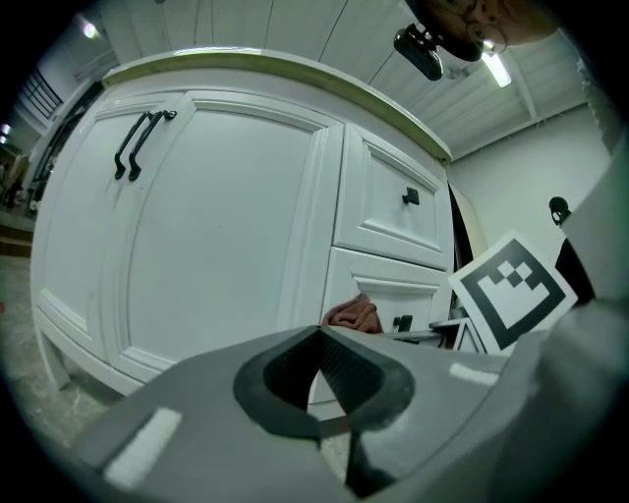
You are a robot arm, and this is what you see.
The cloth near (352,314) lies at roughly 152 mm from the camera.
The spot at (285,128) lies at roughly 182 mm from the camera.
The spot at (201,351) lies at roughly 125 mm from the camera.
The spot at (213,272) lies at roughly 141 mm from the camera.
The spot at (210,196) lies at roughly 144 mm from the camera.
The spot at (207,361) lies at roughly 52 mm from the camera.
